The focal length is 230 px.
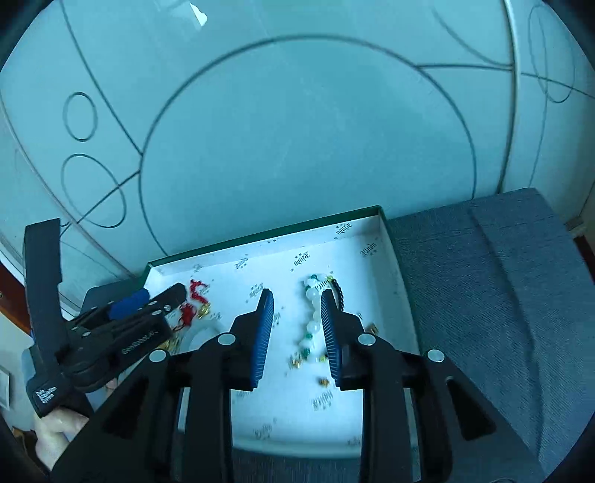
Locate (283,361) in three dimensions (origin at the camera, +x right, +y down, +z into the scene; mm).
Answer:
(-12, 107, 182)

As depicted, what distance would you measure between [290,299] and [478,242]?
0.682 feet

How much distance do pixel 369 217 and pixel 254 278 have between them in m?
0.142

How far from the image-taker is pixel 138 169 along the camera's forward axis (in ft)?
0.743

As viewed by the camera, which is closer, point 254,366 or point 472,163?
point 254,366

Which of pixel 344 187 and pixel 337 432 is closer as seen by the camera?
pixel 337 432

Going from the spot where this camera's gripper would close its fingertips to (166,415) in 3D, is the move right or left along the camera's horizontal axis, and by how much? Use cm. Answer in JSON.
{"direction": "left", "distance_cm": 3.9}

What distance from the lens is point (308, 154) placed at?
0.746 feet

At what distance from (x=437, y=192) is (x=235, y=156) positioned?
0.841 ft

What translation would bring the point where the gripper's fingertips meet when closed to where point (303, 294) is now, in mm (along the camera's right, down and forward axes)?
(5, 17, 92)

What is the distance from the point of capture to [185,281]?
0.288m

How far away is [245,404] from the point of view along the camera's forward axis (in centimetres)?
16.3

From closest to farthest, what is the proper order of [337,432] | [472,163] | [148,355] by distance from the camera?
[148,355], [337,432], [472,163]

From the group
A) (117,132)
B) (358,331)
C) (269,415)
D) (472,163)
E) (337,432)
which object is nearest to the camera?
(358,331)

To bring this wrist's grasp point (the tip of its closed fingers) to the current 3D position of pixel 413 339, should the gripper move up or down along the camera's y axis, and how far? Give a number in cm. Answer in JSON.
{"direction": "down", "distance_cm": 3.6}

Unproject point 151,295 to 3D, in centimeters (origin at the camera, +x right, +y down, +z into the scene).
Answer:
(-21.8, 8.3, 28.3)

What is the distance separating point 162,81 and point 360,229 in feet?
0.845

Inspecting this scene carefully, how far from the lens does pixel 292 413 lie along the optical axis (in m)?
0.148

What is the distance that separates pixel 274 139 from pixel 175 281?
0.236m

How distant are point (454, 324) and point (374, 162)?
184 millimetres

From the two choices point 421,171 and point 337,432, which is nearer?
point 337,432

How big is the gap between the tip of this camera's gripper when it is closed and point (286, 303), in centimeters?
9.6

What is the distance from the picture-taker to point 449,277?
17.8 cm

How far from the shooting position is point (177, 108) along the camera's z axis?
178 millimetres

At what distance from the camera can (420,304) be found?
0.175 meters

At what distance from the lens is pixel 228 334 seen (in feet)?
0.257

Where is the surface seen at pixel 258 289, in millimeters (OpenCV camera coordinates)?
(-42, 54, 242)
